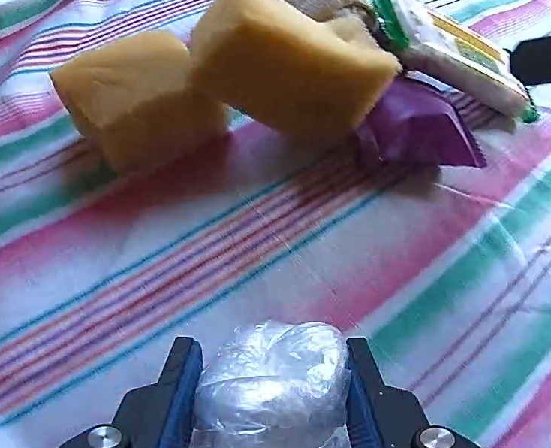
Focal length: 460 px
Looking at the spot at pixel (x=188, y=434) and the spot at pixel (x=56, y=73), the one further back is the spot at pixel (x=56, y=73).
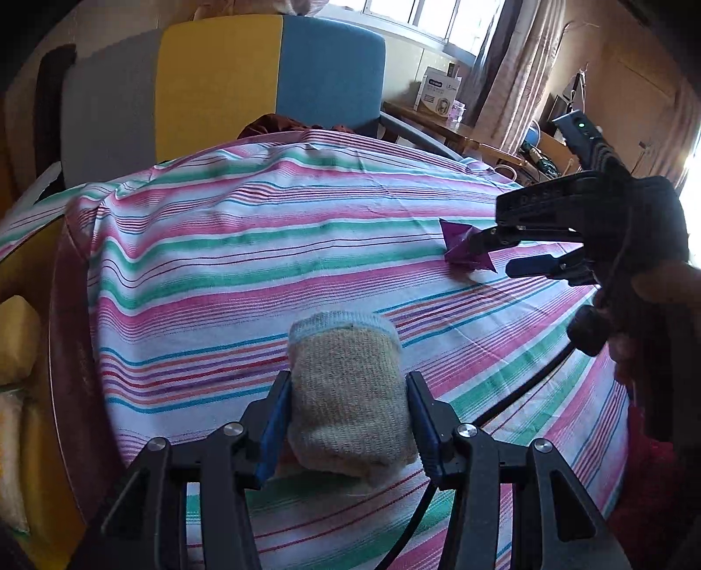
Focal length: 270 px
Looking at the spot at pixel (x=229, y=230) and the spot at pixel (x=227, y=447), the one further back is the spot at pixel (x=229, y=230).
